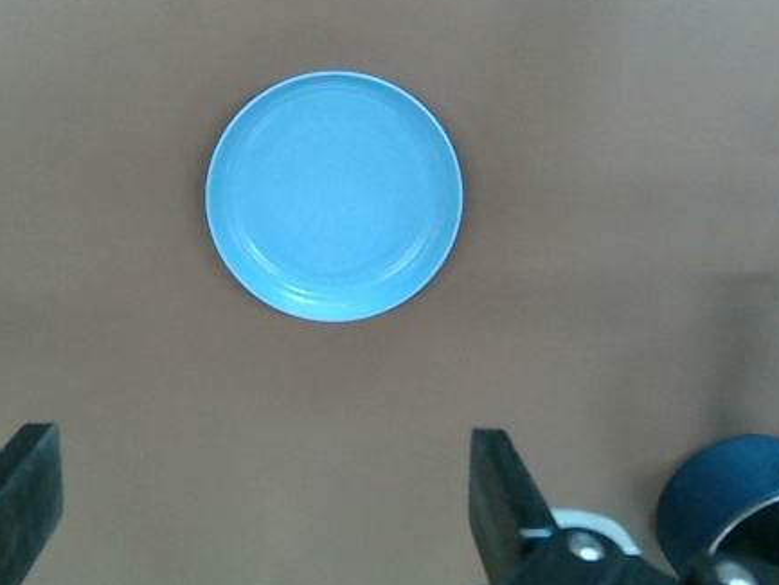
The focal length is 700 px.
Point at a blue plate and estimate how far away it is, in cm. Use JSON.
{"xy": [331, 195], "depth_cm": 55.3}
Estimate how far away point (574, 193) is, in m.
0.556
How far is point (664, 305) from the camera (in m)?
0.574
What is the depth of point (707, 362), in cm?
58.4
